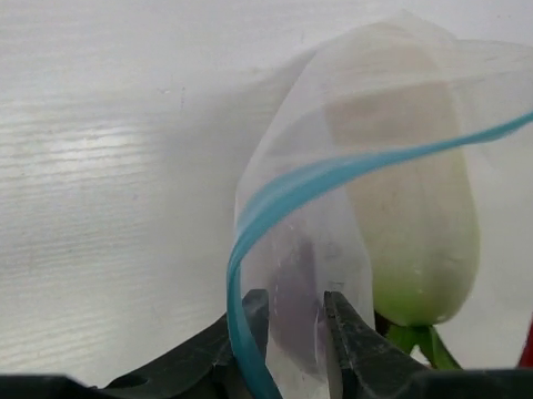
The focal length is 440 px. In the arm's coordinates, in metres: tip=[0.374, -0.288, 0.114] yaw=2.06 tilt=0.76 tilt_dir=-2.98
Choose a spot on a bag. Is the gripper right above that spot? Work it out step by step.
Bag: at (423, 181)
Spot straight below the gripper: (250, 250)
Offset right in the image ≈ 0.103 m
Offset up in the image ≈ 0.037 m
Image right, in the arm's axes = (cos(yaw), sin(yaw)) = (cos(2.06), sin(2.06)) = (-0.470, 0.883)
Image up, in the arm's axes = (-sin(yaw), cos(yaw)) = (-0.883, -0.470)
Move = offset right × image right + offset up × image up = 0.103 × (-0.470, 0.883) + 0.037 × (-0.883, -0.470) = (-0.081, 0.074) m
New position = tip + move = (0.374, -0.288) + (-0.081, 0.074) = (0.293, -0.214) m
Length of the move = √((-0.081)² + 0.074²) = 0.110 m
Lined up (within 0.02 m)? 0.110 ≥ 0.02, so no
